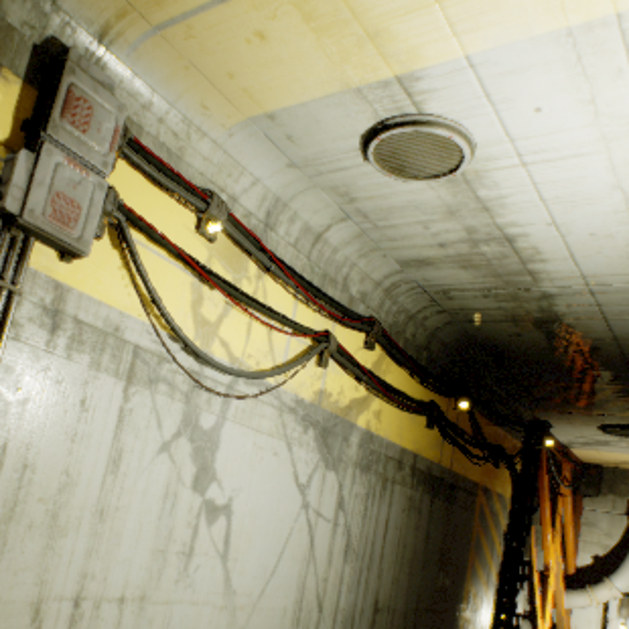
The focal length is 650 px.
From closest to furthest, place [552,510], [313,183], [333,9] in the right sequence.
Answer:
1. [333,9]
2. [313,183]
3. [552,510]

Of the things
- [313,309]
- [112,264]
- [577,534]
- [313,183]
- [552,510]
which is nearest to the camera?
[112,264]

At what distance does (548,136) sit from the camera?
5.07 metres

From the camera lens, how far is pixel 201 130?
17.5 feet

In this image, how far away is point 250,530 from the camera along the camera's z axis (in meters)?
5.88

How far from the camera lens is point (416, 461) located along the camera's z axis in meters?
8.98

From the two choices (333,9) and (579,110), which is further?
(579,110)

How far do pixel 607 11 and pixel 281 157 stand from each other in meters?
2.63

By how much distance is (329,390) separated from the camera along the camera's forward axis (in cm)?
711

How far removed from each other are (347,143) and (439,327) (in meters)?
4.25

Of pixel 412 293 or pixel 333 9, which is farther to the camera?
pixel 412 293

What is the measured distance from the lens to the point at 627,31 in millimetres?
4089

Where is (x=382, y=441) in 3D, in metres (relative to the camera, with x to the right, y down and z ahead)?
(0.80, 1.61, 8.13)

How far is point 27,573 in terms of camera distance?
3888 millimetres

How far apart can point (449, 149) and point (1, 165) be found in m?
3.24

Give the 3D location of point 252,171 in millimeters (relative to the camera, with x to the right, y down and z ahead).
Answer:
(-582, -1228, 5846)

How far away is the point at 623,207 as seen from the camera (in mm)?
5822

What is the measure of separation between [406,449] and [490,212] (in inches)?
146

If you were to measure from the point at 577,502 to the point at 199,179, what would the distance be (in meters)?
15.5

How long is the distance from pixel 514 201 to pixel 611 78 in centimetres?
161

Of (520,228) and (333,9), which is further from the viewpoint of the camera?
(520,228)

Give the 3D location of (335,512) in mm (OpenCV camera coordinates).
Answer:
(209, 2238, 7171)

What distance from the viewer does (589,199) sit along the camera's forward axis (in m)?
5.78
